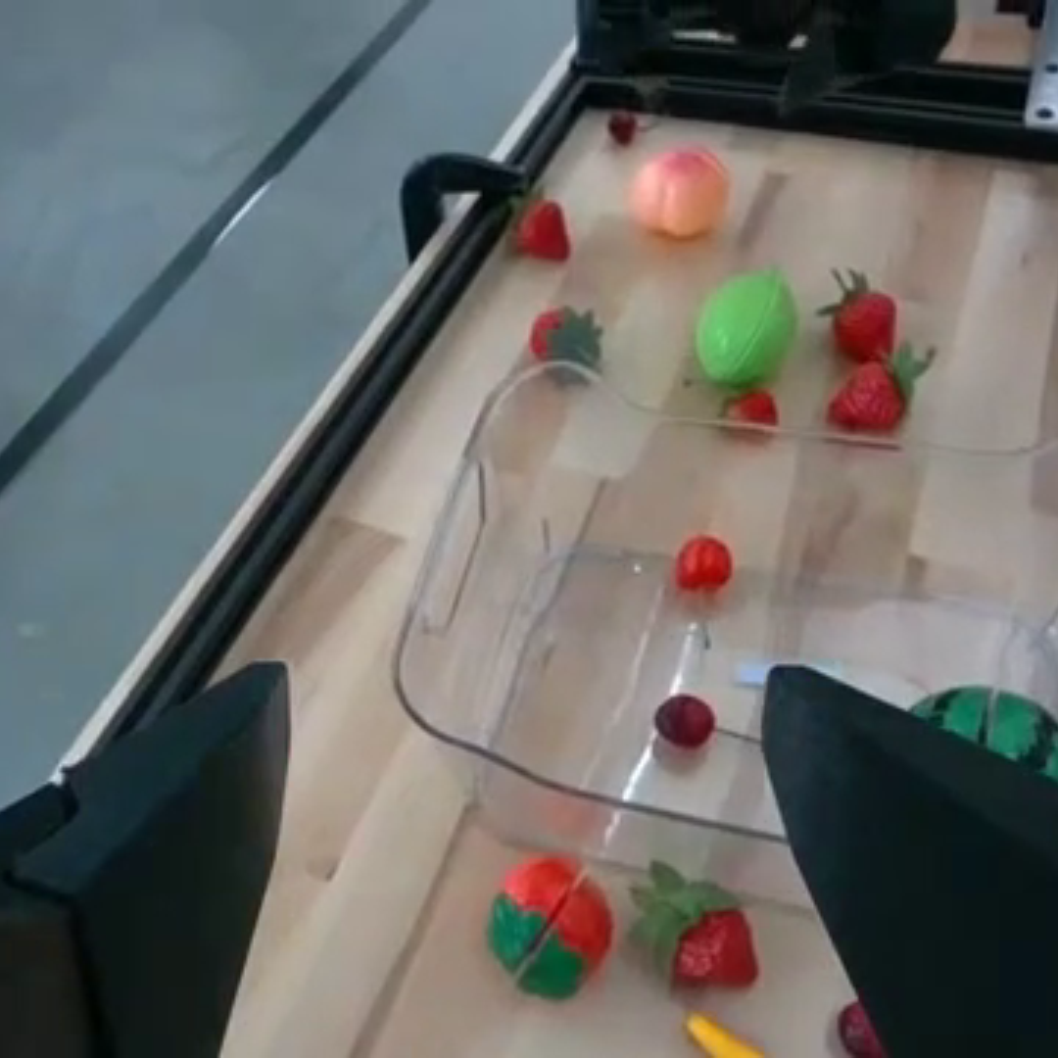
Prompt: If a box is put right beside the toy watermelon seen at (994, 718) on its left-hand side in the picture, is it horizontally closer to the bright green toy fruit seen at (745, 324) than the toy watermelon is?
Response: yes

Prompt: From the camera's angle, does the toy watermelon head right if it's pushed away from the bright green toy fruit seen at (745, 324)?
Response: yes

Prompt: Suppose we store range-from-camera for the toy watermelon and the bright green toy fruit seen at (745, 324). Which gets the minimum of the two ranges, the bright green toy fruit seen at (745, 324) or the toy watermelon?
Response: the toy watermelon

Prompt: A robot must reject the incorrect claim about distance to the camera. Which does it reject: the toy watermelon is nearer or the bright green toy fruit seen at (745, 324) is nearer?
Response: the bright green toy fruit is nearer

